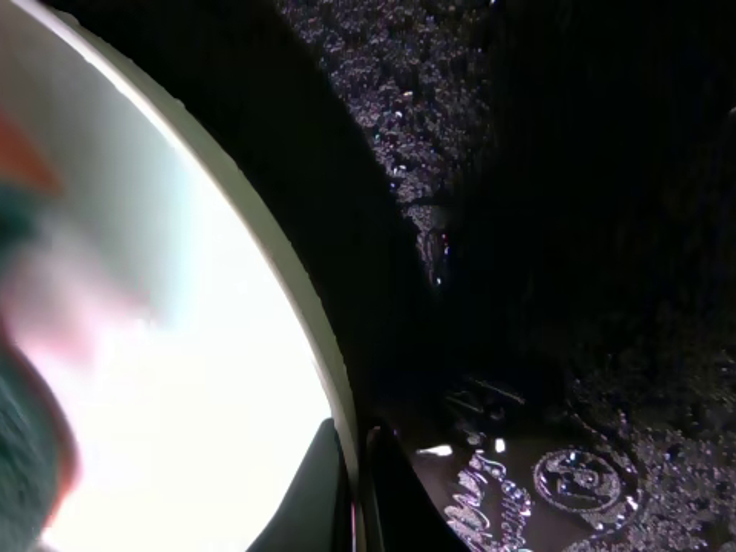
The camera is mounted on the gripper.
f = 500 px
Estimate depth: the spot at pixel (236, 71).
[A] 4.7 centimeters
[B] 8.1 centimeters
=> B
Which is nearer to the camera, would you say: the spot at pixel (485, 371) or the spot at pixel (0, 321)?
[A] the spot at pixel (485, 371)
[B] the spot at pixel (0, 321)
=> A
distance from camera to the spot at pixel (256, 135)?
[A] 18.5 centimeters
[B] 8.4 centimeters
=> B
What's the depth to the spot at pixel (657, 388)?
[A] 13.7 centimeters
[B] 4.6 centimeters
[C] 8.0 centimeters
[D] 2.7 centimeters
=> C
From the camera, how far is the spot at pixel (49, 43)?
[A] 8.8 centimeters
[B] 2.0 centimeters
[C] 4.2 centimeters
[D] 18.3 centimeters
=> A
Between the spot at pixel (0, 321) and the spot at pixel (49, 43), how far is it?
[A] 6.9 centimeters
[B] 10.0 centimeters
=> A
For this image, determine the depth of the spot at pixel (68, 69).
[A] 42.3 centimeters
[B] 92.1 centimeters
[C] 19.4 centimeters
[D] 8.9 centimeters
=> D
